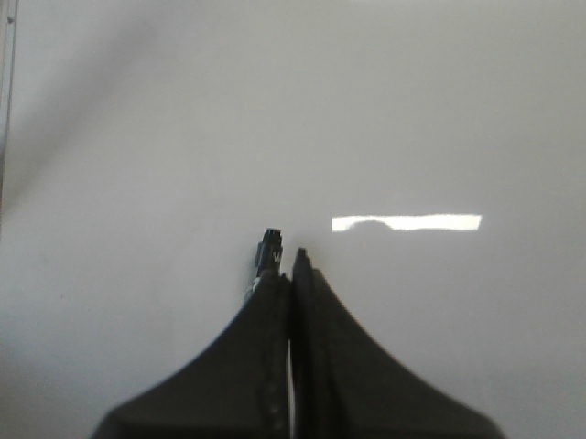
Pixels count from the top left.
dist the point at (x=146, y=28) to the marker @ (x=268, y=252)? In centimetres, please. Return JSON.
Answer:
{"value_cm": 24.7}
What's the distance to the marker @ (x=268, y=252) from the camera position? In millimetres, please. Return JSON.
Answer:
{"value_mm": 378}
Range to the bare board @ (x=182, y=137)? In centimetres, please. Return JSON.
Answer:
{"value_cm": 41.5}
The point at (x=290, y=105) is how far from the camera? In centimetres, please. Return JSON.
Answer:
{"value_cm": 41.8}
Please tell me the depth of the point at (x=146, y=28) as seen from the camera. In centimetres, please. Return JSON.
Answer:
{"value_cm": 43.4}
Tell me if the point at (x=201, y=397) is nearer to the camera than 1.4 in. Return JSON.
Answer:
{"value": false}
